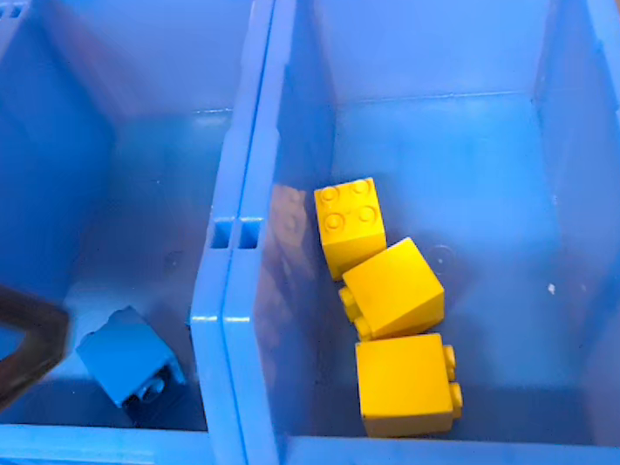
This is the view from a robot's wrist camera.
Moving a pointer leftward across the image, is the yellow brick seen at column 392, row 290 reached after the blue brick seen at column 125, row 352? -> No.
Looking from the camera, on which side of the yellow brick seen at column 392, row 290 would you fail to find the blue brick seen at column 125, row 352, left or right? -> Right.
